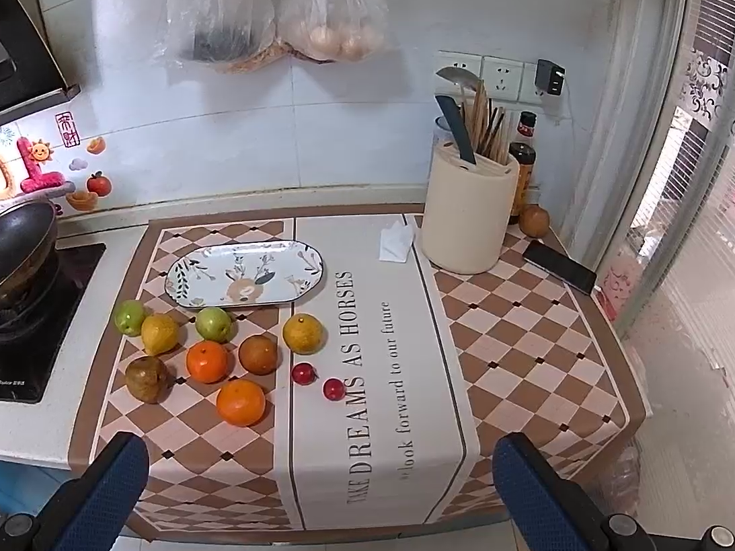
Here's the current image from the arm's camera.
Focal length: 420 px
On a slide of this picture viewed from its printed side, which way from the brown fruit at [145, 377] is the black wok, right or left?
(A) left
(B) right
(A)
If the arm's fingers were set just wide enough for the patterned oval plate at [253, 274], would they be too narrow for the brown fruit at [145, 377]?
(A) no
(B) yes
(A)
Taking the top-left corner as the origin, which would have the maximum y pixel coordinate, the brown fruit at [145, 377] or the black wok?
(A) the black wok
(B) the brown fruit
(B)
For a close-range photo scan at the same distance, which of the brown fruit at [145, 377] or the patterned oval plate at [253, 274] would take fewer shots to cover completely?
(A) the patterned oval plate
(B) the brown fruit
(B)
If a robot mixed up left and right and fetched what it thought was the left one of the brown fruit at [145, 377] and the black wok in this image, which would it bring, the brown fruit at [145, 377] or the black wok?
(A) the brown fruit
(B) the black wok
(A)
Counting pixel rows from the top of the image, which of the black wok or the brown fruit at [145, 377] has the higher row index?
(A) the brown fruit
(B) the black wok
(A)
